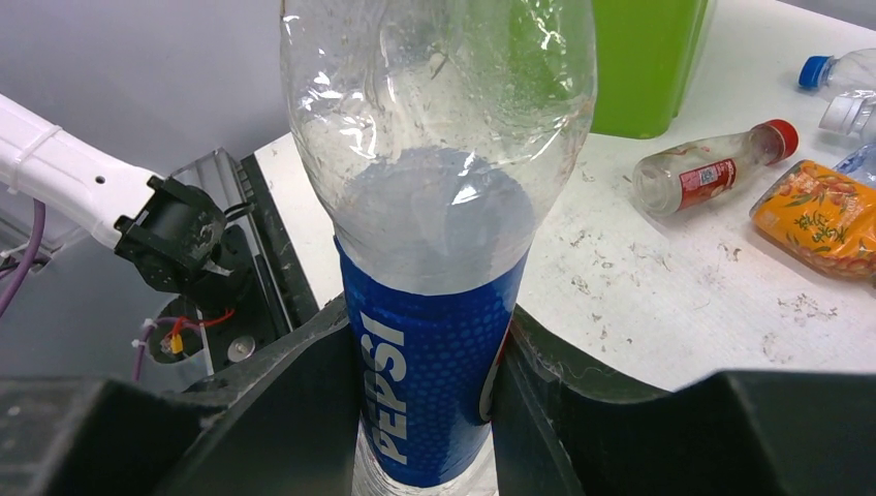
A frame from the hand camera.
the crushed orange-labelled bottle seen at (813,212) approach depth from the jaw tips: 159mm
the crushed orange-labelled bottle seen at (813,212) left or right of hand: right
